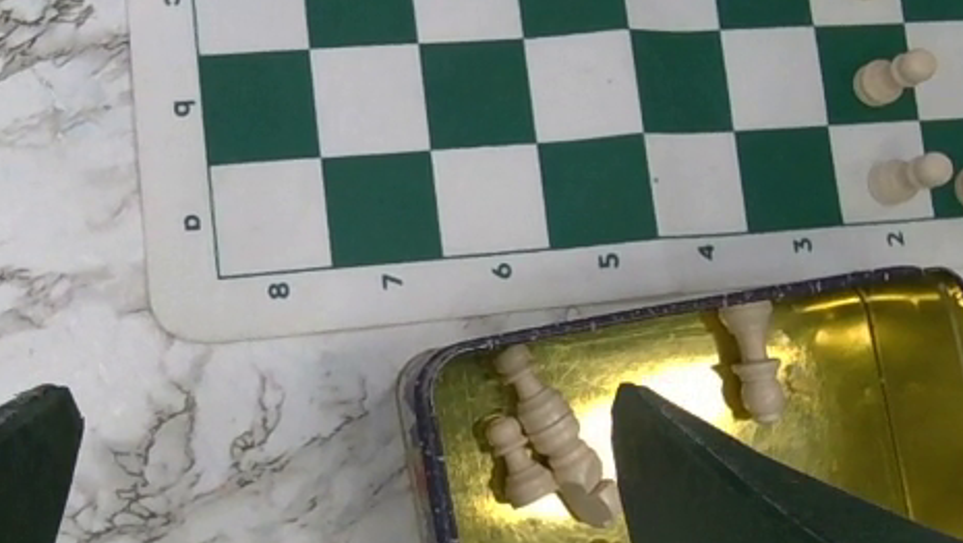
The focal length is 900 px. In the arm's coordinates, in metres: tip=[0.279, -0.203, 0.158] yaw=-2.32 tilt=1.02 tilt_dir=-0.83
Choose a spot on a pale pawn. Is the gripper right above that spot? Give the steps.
Pale pawn: at (903, 177)
Going straight down, the gripper lands at: (302, 410)
Error right in the picture ≈ 0.207 m
Error up in the picture ≈ 0.079 m
Picture right, in the arm's axes = (cos(yaw), sin(yaw)) = (cos(-2.32), sin(-2.32)) = (-0.681, -0.732)
Picture up, in the arm's axes = (-sin(yaw), cos(yaw)) = (0.732, -0.681)
Move = error right × picture right + error up × picture up = 0.207 × (-0.681, -0.732) + 0.079 × (0.732, -0.681) = (-0.083, -0.205) m
Goal = tip + move = (0.279, -0.203) + (-0.083, -0.205) = (0.196, -0.408) m
Length of the move = √((-0.083)² + (-0.205)²) = 0.221 m
Lined up (within 0.02 m)? 0.221 ≥ 0.02, so no
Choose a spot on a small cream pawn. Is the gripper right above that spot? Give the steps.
Small cream pawn: at (885, 77)
Going straight down, the gripper lands at: (302, 410)
Error right in the picture ≈ 0.205 m
Error up in the picture ≈ 0.116 m
Picture right, in the arm's axes = (cos(yaw), sin(yaw)) = (cos(-2.32), sin(-2.32)) = (-0.681, -0.732)
Picture up, in the arm's axes = (-sin(yaw), cos(yaw)) = (0.732, -0.681)
Move = error right × picture right + error up × picture up = 0.205 × (-0.681, -0.732) + 0.116 × (0.732, -0.681) = (-0.055, -0.229) m
Goal = tip + move = (0.279, -0.203) + (-0.055, -0.229) = (0.224, -0.432) m
Length of the move = √((-0.055)² + (-0.229)²) = 0.236 m
Lined up (within 0.02 m)? 0.236 ≥ 0.02, so no
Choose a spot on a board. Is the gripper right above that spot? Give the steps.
Board: at (508, 36)
Going straight down, the gripper lands at: (302, 410)
Error right in the picture ≈ 0.069 m
Error up in the picture ≈ 0.127 m
Picture right, in the arm's axes = (cos(yaw), sin(yaw)) = (cos(-2.32), sin(-2.32)) = (-0.681, -0.732)
Picture up, in the arm's axes = (-sin(yaw), cos(yaw)) = (0.732, -0.681)
Move = error right × picture right + error up × picture up = 0.069 × (-0.681, -0.732) + 0.127 × (0.732, -0.681) = (0.046, -0.137) m
Goal = tip + move = (0.279, -0.203) + (0.046, -0.137) = (0.325, -0.340) m
Length of the move = √(0.046² + (-0.137)²) = 0.145 m
Lined up (within 0.02 m)? 0.145 ≥ 0.02, so no
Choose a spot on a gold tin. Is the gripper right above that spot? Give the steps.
Gold tin: at (891, 430)
Going straight down, the gripper lands at: (302, 410)
Error right in the picture ≈ 0.203 m
Error up in the picture ≈ -0.009 m
Picture right, in the arm's axes = (cos(yaw), sin(yaw)) = (cos(-2.32), sin(-2.32)) = (-0.681, -0.732)
Picture up, in the arm's axes = (-sin(yaw), cos(yaw)) = (0.732, -0.681)
Move = error right × picture right + error up × picture up = 0.203 × (-0.681, -0.732) + (-0.009) × (0.732, -0.681) = (-0.145, -0.142) m
Goal = tip + move = (0.279, -0.203) + (-0.145, -0.142) = (0.134, -0.345) m
Length of the move = √((-0.145)² + (-0.142)²) = 0.203 m
Lined up (within 0.02 m)? 0.203 ≥ 0.02, so no
